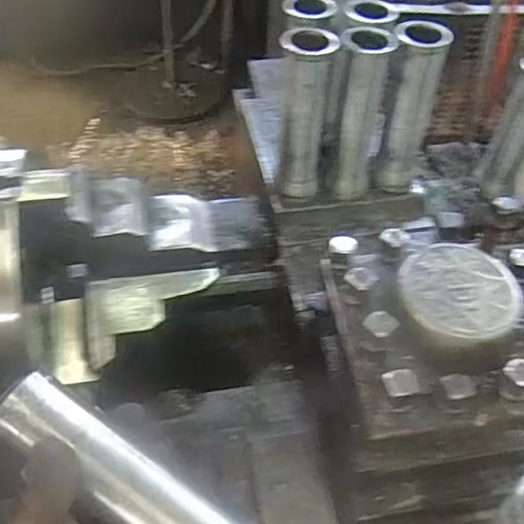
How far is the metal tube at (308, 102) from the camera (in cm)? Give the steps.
Endpoints: (309, 26), (306, 200)
Physical size ≈ 19.1 cm
Size in pixels = √((309 − 306)² + (200 − 26)²) = 174 px
Focal length ≈ 590 px
Depth = focal length × physical size / size in pixels = 590 × 19.1 / 174 = 64.8 cm
